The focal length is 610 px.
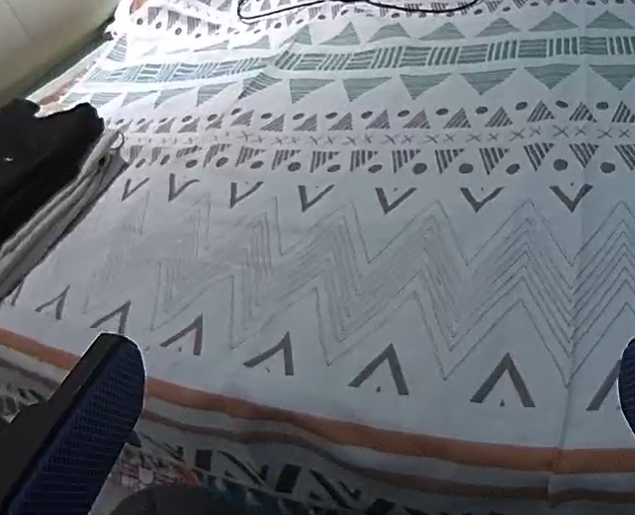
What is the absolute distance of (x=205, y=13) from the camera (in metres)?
1.120

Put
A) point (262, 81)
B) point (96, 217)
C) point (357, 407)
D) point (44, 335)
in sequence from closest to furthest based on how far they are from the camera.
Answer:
point (357, 407)
point (44, 335)
point (96, 217)
point (262, 81)

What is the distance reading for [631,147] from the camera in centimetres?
51.8

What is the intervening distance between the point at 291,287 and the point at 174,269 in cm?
12.3

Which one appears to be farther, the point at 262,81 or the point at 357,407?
the point at 262,81

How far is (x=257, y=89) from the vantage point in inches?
32.60

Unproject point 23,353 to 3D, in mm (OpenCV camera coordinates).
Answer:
(-284, 100, 538)

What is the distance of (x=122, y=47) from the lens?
110.8cm

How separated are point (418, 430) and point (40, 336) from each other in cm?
36.1

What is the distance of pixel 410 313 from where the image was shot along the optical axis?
44.5 centimetres

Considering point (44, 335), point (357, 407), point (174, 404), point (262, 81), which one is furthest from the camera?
point (262, 81)

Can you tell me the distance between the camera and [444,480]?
0.367 metres

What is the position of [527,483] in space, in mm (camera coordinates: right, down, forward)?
(125, 143, 343)

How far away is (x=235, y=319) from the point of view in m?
0.486

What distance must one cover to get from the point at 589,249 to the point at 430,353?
0.502ft

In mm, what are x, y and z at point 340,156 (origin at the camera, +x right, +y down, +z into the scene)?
(24, -106, 640)

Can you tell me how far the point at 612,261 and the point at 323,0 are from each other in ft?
2.706

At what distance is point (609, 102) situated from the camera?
58.5 centimetres

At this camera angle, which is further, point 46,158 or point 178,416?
point 46,158

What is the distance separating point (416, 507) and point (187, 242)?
0.327 meters

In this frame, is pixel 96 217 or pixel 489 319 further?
pixel 96 217

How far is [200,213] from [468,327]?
31.5 centimetres

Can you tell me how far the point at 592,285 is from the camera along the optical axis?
0.414 metres
